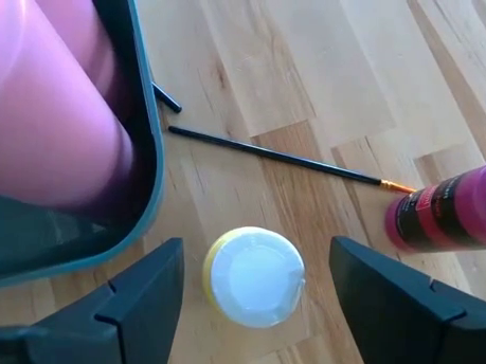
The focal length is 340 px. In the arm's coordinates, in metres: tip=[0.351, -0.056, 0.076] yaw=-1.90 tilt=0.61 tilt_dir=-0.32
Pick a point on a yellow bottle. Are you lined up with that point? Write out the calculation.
Yellow bottle: at (255, 276)
Where the gripper would land, going straight down: (264, 249)
Error right in the image ≈ -0.004 m
Error up in the image ≈ -0.009 m
Image right, in the arm's axes = (cos(yaw), sin(yaw)) = (cos(-1.90), sin(-1.90)) = (-0.323, -0.946)
Image up, in the arm's axes = (-sin(yaw), cos(yaw)) = (0.946, -0.323)
Move = error right × image right + error up × image up = -0.004 × (-0.323, -0.946) + (-0.009) × (0.946, -0.323) = (-0.007, 0.007) m
New position = tip + move = (0.351, -0.056) + (-0.007, 0.007) = (0.344, -0.049) m
Length of the move = √((-0.007)² + 0.007²) = 0.010 m
Lined up (within 0.02 m)? 0.010 < 0.02, so yes
